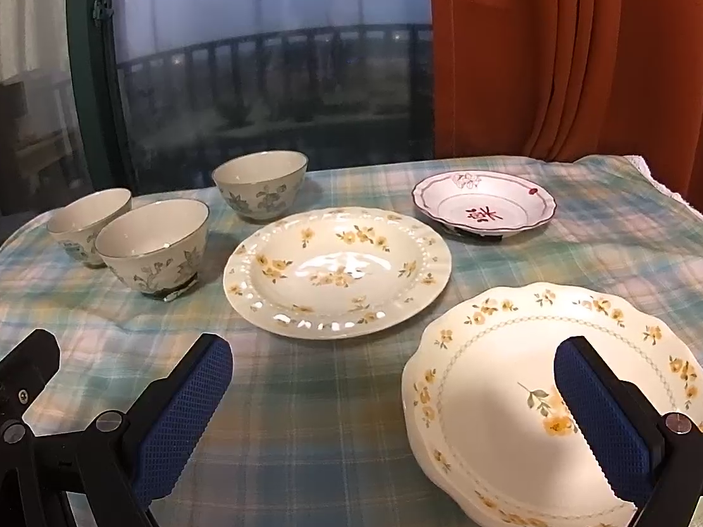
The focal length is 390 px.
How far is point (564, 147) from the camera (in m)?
0.616
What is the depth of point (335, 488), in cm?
18.5
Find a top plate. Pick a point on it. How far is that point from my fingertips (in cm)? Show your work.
Where the fingertips would meet: at (395, 335), depth ≈ 12.9 cm
Top plate: at (491, 203), depth ≈ 50.0 cm
Ahead = object depth - fingertip depth = 50.0 - 12.9 = 37.1 cm
Right of the fingertips ≈ 12.9 cm
Down from the fingertips ≈ -6.8 cm
Total distance = √(ahead² + right² + down²) = √(37.1² + 12.9² + (-6.8)²) = 39.9 cm
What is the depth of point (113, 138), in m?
0.657
